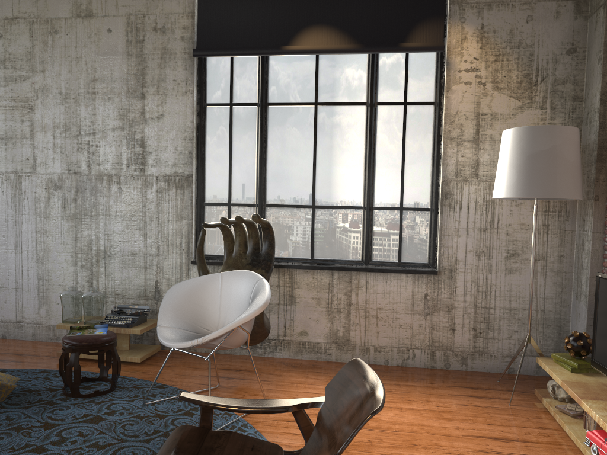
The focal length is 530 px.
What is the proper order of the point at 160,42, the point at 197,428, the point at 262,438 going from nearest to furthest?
the point at 197,428
the point at 262,438
the point at 160,42

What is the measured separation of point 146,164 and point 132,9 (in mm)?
1613

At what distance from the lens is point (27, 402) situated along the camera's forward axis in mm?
4040

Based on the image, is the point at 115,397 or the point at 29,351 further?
the point at 29,351

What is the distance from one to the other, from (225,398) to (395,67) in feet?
12.4

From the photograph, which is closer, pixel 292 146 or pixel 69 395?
pixel 69 395

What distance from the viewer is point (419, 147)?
519 centimetres

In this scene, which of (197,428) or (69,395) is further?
(69,395)

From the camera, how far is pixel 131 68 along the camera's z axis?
5.50 meters

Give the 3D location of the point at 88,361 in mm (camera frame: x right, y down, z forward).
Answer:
(-2115, 1146, 5158)

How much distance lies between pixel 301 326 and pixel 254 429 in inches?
71.7

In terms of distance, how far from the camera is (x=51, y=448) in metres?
3.29

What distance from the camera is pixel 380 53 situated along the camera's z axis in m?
5.19

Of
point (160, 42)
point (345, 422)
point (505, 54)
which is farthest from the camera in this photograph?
point (160, 42)

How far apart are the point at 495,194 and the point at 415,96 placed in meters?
1.38

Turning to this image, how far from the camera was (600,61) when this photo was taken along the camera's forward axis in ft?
14.7

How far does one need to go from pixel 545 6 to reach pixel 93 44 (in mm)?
4492

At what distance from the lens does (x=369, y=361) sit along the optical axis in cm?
530

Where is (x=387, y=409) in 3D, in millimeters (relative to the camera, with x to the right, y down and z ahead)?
(659, 1286, 4101)

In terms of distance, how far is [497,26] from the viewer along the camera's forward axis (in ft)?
16.1

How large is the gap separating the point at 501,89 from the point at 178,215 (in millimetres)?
3423

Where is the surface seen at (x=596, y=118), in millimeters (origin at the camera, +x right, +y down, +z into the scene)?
(2529, -1092, 4542)

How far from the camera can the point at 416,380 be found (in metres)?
4.83
